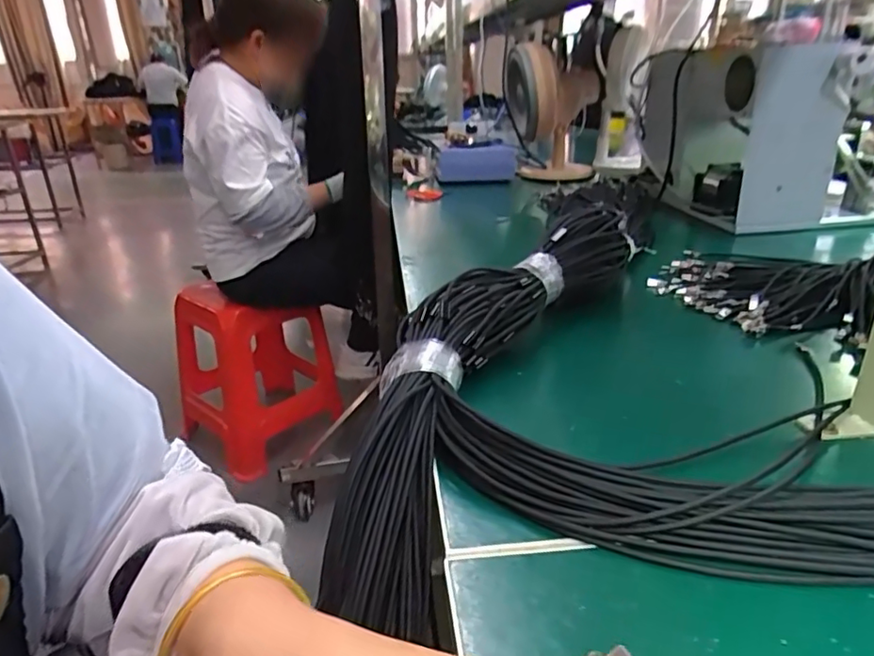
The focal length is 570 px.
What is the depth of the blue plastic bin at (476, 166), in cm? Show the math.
Edge pixels: (436, 165), (517, 162)
Real size ≈ 21.0 cm
Size in pixels = √((517 − 436)² + (165 − 162)²) = 81 px
Distance from the camera = focal length × real size / size in pixels = 570 × 21.0 / 81 = 147.8 cm
